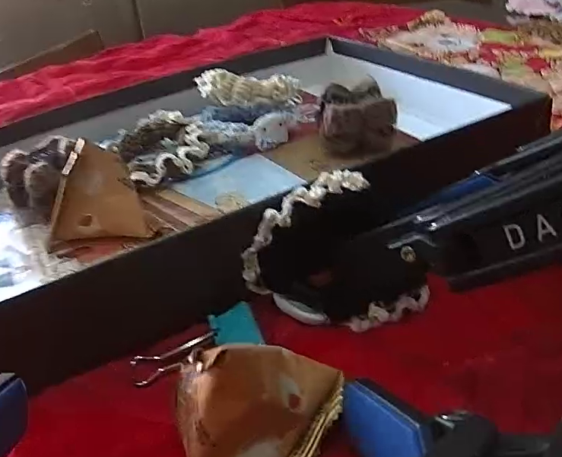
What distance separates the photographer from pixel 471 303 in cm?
20.8

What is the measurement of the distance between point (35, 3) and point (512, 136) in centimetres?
132.1

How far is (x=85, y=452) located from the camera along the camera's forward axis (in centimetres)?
16.0

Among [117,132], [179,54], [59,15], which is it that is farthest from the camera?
[59,15]

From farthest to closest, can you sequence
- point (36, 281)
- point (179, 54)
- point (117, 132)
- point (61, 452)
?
point (179, 54) → point (117, 132) → point (36, 281) → point (61, 452)

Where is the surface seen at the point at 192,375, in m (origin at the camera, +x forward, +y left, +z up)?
(0.134, 0.021, -0.036)

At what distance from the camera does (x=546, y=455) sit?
0.082 m

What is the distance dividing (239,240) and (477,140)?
13.1 cm

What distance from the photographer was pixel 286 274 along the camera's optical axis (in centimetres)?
21.0

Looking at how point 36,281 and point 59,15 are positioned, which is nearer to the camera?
point 36,281

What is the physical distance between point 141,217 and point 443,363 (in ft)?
0.485

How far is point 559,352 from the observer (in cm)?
17.9

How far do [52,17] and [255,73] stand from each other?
43.72 inches

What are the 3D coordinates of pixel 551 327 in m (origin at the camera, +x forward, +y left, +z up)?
(0.190, -0.101, -0.035)

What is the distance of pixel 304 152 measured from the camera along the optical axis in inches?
12.82

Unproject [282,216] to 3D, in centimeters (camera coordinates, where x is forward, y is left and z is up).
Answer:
(19.8, -0.1, 0.4)

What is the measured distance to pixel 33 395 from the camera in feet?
0.597

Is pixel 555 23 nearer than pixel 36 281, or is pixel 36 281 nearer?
pixel 36 281

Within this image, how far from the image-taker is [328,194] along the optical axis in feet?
0.663

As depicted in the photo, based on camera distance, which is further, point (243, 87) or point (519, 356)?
point (243, 87)

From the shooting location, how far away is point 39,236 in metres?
0.269

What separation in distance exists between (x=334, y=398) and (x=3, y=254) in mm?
189

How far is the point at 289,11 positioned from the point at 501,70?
342mm
